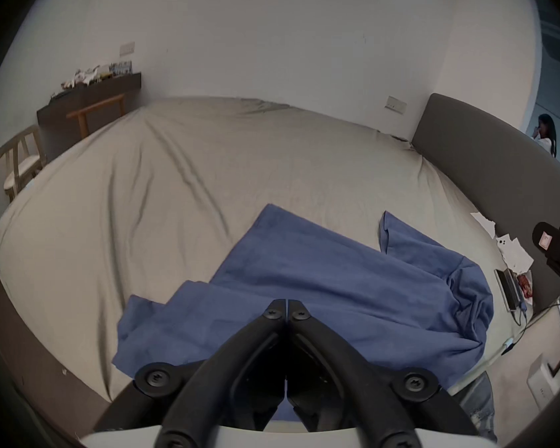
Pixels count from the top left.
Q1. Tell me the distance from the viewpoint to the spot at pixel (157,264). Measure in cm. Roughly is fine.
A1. I'd say 23 cm.

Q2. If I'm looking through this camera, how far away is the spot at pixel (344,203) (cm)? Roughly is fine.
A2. Estimated at 40 cm.

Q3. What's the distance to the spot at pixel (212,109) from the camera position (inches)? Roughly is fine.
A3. The camera is 33 in from the spot at pixel (212,109).

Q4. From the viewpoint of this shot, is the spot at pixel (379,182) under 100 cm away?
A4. Yep.

